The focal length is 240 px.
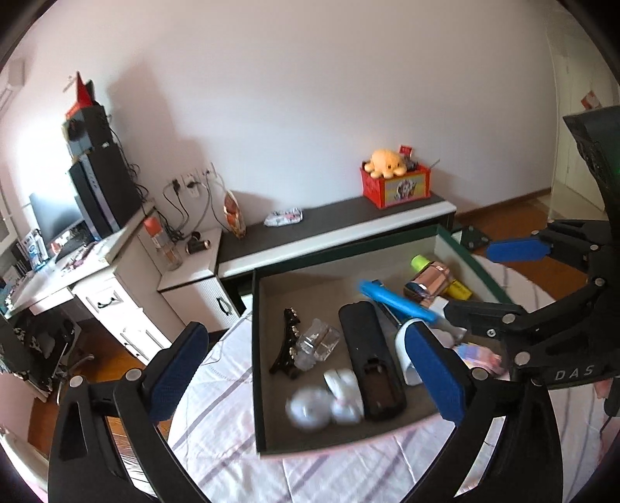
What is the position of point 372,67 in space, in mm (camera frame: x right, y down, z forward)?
(353, -964, 910)

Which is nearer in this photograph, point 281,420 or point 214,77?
point 281,420

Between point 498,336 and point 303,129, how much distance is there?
1168 mm

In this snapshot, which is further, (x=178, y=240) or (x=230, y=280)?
(x=178, y=240)

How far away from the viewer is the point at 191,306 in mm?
1002

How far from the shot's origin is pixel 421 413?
0.17 m

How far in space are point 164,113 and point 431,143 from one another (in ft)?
4.89

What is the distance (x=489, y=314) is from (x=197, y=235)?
1239 millimetres

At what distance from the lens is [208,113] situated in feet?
2.98

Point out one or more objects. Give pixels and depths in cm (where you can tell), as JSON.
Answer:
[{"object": "low cabinet", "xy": [348, 228], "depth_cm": 104.2}, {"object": "green-rimmed box", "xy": [257, 348], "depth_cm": 22.6}, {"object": "blue highlighter", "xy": [395, 303], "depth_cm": 24.9}, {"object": "clear glass bottle", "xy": [317, 342]}, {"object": "white rabbit toy", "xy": [341, 390], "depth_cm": 17.6}, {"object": "black case", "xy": [368, 356], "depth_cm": 22.6}]

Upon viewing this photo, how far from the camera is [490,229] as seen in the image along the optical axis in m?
1.42

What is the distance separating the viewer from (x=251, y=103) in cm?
93.1

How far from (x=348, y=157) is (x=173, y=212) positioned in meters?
0.97

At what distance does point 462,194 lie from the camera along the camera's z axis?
144.4cm

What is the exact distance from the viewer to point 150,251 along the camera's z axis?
0.92 meters

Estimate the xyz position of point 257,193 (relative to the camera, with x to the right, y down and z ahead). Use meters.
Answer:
(-0.242, -0.315, 1.182)

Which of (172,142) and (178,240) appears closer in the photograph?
(172,142)

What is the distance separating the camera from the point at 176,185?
1.04 m
